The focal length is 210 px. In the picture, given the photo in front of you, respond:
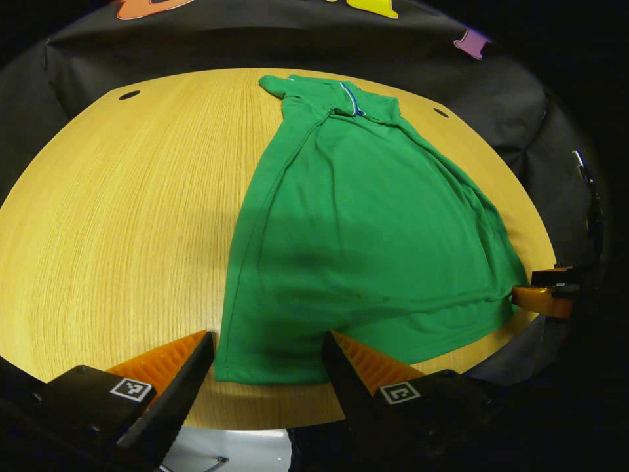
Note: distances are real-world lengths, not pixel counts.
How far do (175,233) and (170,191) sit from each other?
51 mm

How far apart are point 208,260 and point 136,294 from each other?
0.066 metres

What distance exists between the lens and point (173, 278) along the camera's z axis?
0.122m

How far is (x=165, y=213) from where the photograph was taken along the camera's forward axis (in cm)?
14.3

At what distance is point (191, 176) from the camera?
16.5 centimetres

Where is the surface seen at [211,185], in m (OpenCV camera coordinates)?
(-0.090, -0.052, 0.165)

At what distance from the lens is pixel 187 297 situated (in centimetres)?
11.9

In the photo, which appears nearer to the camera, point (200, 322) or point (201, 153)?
point (200, 322)

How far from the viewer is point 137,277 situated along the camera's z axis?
111 mm

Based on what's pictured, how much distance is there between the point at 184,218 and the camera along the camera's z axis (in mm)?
146

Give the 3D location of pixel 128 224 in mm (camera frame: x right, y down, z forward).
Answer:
(-156, -12, 126)

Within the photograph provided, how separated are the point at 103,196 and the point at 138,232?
0.261ft

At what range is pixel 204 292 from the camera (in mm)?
126

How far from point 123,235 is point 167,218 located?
0.045 meters

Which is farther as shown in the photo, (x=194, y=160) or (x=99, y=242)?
(x=194, y=160)

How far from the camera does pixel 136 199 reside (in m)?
0.138
